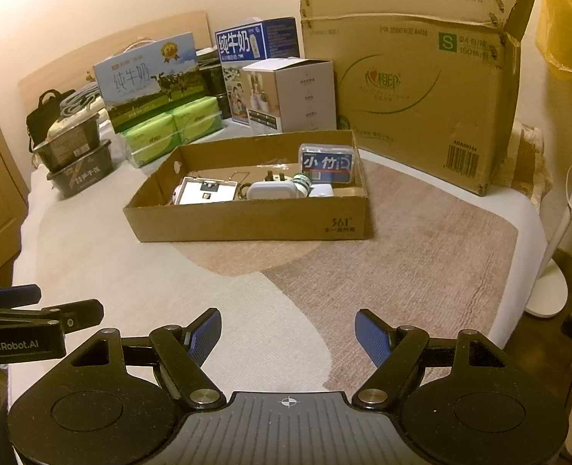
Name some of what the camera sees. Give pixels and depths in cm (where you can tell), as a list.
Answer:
- white lamp stand (553, 248)
- white flat box (207, 193): 40.9 cm
- white charger (290, 182)
- blue label (327, 164): 41.3 cm
- large carton (415, 84): 37.2 cm
- shallow open cardboard box (251, 225): 35.1 cm

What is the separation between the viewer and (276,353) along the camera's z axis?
250 millimetres

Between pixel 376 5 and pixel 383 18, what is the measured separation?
0.028m

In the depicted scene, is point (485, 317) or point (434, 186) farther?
point (434, 186)

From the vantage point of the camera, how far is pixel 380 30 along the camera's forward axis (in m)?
0.356

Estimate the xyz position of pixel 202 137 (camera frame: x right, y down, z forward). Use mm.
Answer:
(-220, -249, 700)

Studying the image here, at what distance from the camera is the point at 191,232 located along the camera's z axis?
37.1 centimetres

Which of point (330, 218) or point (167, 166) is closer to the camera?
point (330, 218)

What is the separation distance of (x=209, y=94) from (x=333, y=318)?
28.95 inches

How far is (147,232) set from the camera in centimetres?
38.2

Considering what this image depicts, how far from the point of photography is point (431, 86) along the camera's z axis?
1.157ft

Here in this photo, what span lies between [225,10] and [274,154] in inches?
62.07

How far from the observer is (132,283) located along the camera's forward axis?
0.337m

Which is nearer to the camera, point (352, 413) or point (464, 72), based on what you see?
point (352, 413)

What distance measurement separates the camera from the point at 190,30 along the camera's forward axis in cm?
148.4

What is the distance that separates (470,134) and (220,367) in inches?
17.71

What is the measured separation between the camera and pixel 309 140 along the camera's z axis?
0.481 metres

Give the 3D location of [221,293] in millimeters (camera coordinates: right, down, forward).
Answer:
(-72, 68, 311)
